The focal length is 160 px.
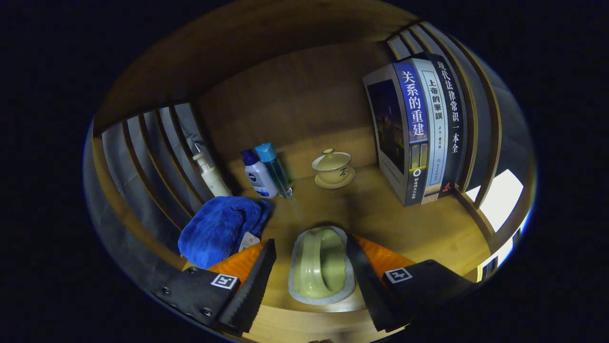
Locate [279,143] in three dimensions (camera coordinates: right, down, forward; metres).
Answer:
(-0.077, -0.103, 0.399)

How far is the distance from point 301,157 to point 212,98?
0.341 m

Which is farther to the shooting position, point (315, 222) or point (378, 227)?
point (315, 222)

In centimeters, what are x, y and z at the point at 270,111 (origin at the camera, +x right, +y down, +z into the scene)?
(-9.7, -19.1, 35.1)

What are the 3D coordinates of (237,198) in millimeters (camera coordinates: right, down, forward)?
(-133, 44, 268)

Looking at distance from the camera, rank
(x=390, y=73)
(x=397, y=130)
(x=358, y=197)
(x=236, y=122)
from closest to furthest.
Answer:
(x=390, y=73) < (x=397, y=130) < (x=358, y=197) < (x=236, y=122)

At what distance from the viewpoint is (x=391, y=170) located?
0.281 m

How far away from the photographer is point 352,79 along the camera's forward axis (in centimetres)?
28.2

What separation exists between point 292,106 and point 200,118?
296 millimetres

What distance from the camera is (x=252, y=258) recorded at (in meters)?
0.104

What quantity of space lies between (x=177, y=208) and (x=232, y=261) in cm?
29.2

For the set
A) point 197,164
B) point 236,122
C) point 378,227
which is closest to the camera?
point 378,227

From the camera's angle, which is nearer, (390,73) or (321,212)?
(390,73)

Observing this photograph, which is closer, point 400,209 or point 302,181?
point 400,209

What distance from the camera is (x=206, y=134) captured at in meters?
0.389

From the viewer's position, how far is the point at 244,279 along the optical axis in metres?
0.072

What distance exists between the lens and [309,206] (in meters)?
0.321

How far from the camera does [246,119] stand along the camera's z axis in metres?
0.367

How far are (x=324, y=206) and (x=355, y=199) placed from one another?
0.064 metres

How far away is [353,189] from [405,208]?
0.125 meters

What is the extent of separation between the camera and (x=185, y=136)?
310 mm

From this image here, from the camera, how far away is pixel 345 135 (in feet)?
1.205

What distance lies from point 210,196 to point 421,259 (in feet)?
1.602
